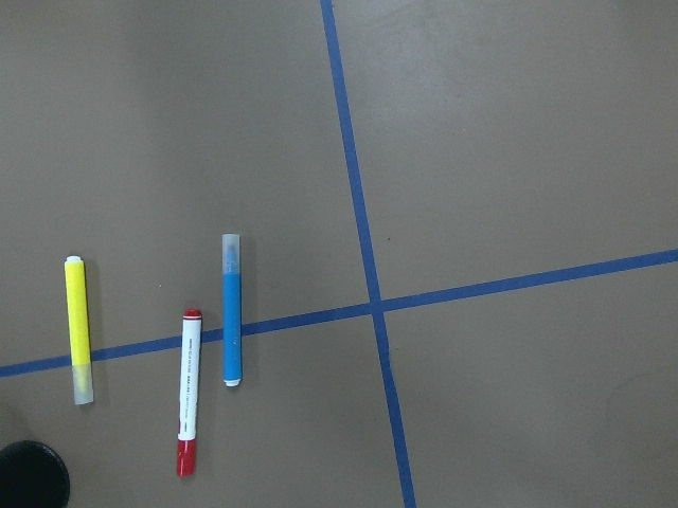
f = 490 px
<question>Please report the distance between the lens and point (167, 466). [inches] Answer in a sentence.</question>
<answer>That's 17.2 inches.</answer>
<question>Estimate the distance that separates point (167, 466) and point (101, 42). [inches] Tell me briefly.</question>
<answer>About 15.6 inches, straight-line.</answer>
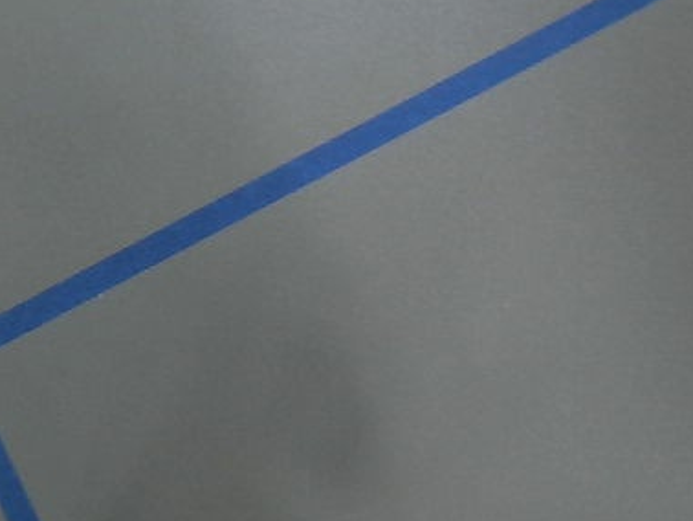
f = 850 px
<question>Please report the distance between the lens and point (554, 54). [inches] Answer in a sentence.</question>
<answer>That's 11.2 inches.</answer>
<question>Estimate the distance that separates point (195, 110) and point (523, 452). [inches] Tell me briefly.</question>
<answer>About 6.3 inches, straight-line.</answer>
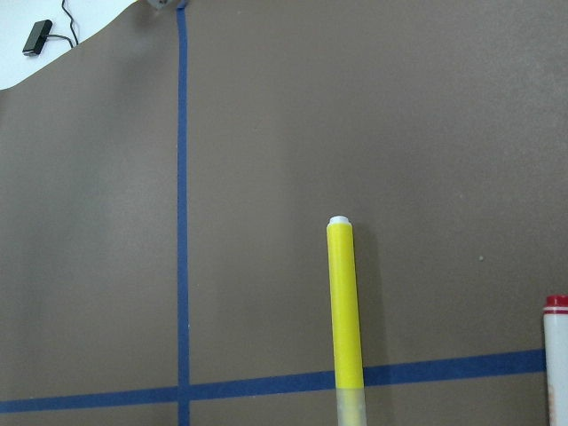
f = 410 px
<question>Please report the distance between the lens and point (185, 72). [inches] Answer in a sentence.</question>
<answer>That's 15.1 inches.</answer>
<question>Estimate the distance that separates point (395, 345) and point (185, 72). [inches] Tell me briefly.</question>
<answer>About 11.8 inches, straight-line.</answer>
